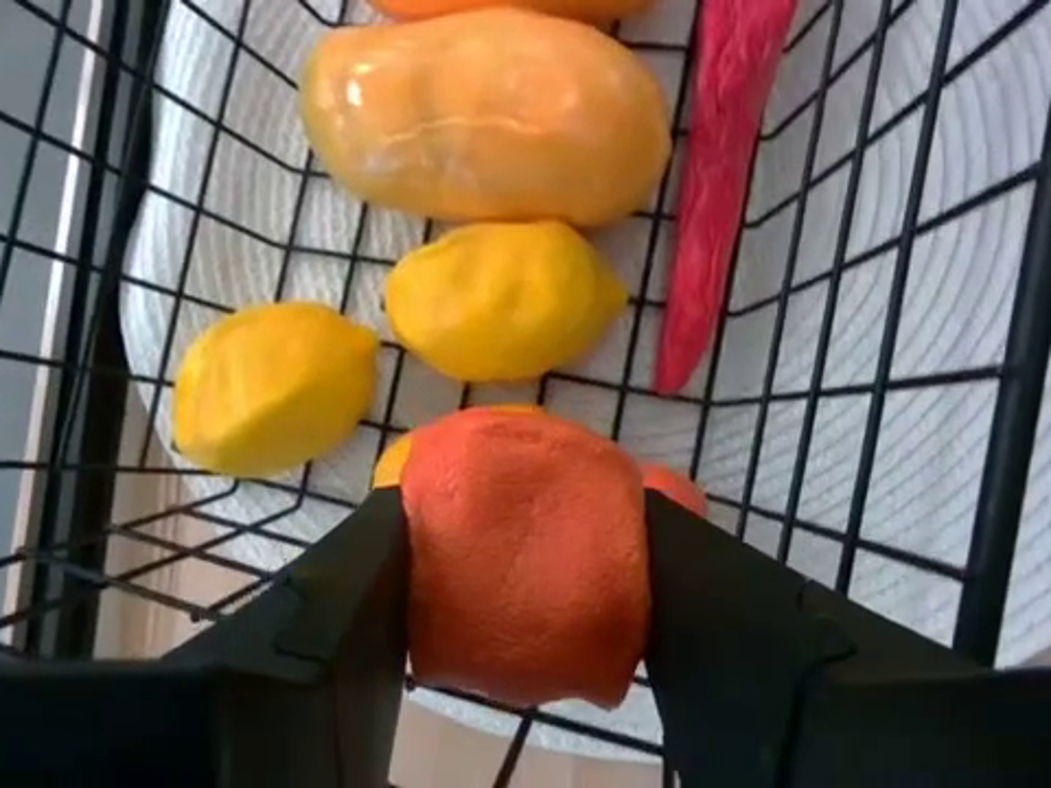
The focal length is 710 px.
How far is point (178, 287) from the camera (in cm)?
25.4
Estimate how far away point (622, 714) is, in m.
0.22
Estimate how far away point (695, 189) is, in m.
0.22
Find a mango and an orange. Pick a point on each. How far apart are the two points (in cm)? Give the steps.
Mango: at (484, 114), depth ~ 20.2 cm
Orange: at (526, 554), depth ~ 9.0 cm
Difference in the image plane ~ 10.1 cm
Depth difference = 20.2 - 9.0 = 11.2 cm
Distance = sqrt(difference in the image plane**2 + depth difference**2) = sqrt(10.1**2 + 11.2**2) = 15.1 cm
